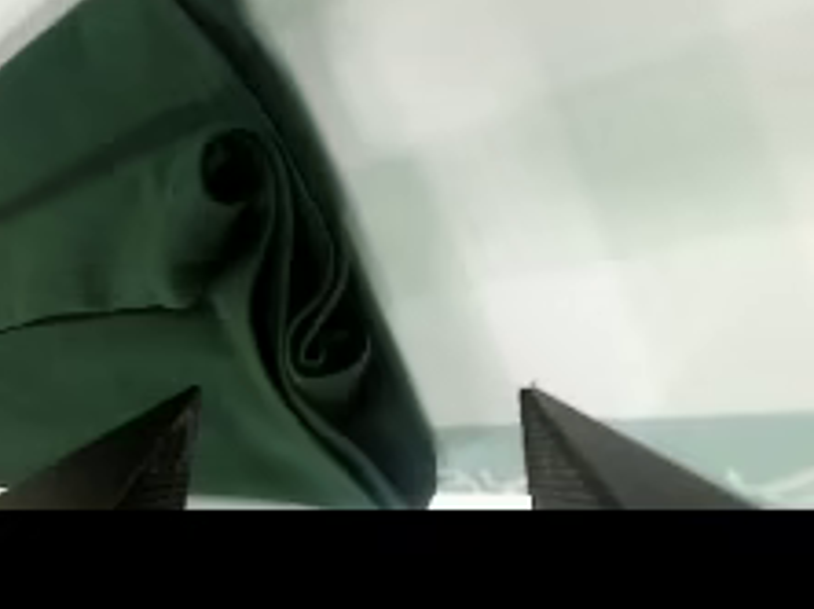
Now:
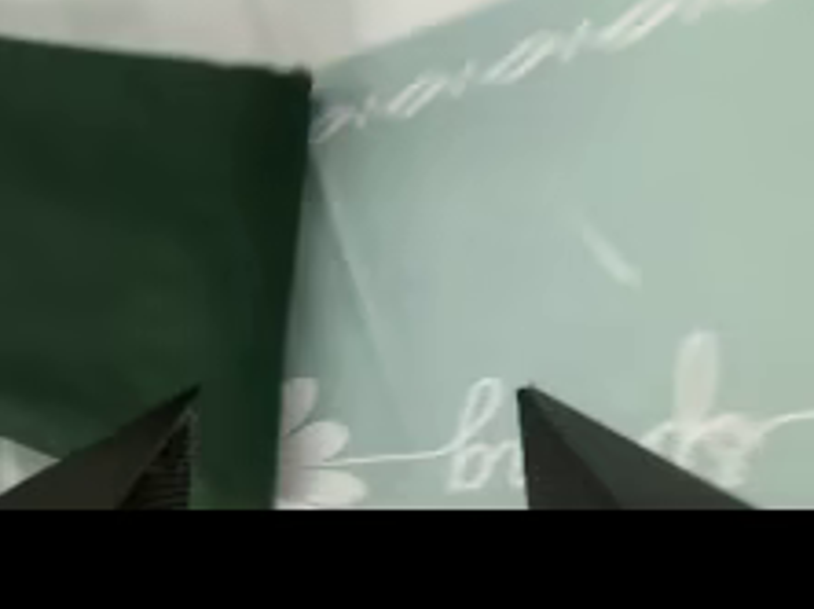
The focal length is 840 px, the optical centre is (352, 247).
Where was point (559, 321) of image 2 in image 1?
out of view
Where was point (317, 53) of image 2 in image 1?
hidden
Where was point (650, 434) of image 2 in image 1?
out of view
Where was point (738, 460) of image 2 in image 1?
out of view
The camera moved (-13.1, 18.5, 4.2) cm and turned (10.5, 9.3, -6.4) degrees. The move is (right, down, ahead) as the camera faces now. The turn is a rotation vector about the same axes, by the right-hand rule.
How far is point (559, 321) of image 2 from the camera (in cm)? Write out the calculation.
In image 1: out of view, so can't triangulate
Depth ≈ 25.7 cm
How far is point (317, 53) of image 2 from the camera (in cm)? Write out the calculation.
In image 1: hidden, so can't triangulate
Depth ≈ 28.1 cm
